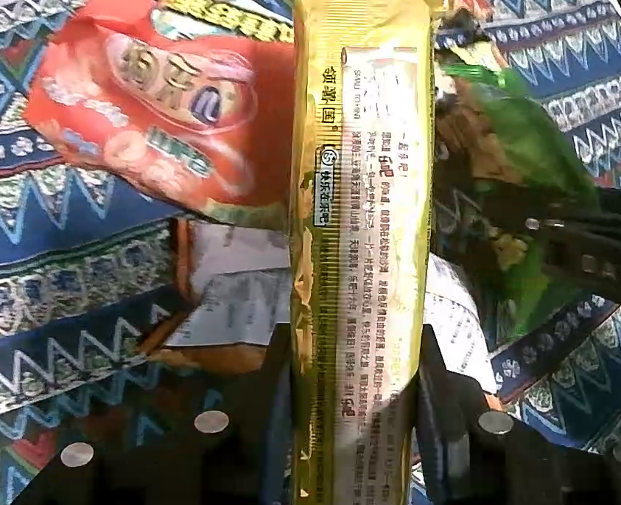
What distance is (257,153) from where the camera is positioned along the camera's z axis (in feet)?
0.611

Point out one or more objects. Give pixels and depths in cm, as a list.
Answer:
- red bag [146,99]: 17.6 cm
- long gold snack packet [359,239]: 9.6 cm
- patterned tablecloth [6,282]: 17.5 cm

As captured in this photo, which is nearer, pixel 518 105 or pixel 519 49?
pixel 518 105

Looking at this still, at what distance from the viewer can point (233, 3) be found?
0.633 ft

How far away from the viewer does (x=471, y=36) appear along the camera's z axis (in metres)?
0.271

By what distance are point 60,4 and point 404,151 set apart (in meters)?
0.246

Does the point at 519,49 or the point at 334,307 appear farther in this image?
the point at 519,49

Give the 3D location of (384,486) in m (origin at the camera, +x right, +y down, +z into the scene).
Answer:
(0.017, 0.058, 0.099)

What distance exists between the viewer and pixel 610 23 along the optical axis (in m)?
0.313

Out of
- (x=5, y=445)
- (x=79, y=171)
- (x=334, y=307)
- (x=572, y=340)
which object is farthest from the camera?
(x=572, y=340)

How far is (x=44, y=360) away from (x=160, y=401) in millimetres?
56

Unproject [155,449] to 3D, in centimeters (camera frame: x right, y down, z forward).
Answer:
(-2.9, 3.7, 7.6)

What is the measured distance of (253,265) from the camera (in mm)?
175

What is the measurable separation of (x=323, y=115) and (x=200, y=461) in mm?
74

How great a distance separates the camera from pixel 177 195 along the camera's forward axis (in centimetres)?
20.0

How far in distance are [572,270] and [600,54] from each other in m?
0.304

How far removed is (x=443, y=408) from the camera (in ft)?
0.277

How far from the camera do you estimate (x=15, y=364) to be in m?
0.165
